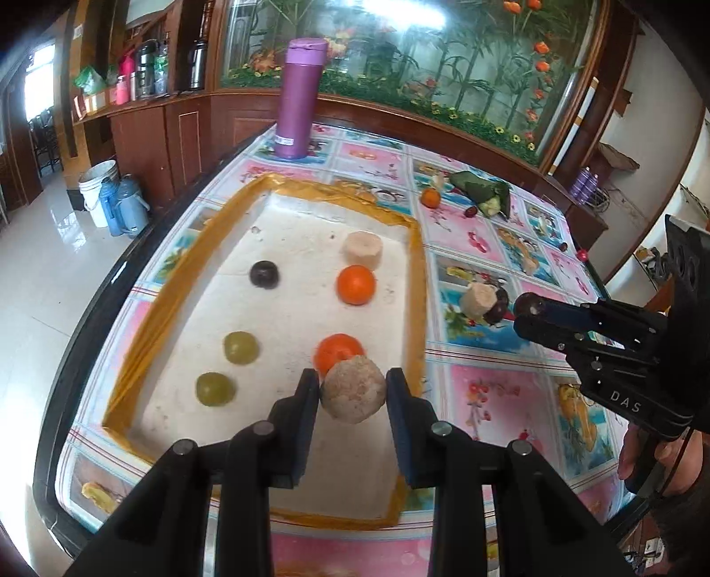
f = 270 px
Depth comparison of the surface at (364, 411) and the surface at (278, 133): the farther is the surface at (278, 133).
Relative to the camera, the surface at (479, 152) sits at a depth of one hundred eight centimetres.
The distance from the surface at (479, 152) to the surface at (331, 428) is one hundred forty centimetres.
